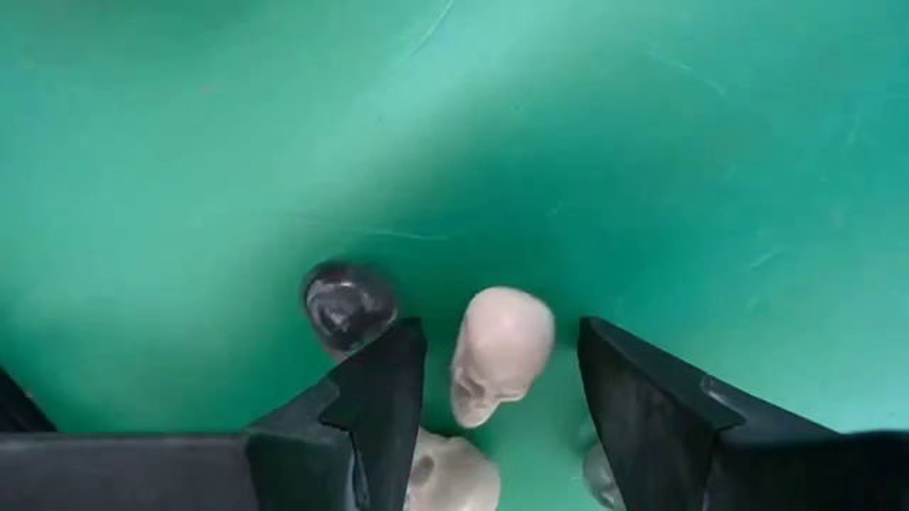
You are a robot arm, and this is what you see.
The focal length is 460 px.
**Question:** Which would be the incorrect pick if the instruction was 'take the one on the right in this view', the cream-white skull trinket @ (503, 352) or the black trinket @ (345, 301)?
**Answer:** The black trinket

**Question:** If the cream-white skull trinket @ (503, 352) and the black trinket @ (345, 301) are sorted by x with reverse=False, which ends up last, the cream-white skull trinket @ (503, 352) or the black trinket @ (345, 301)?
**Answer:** The cream-white skull trinket

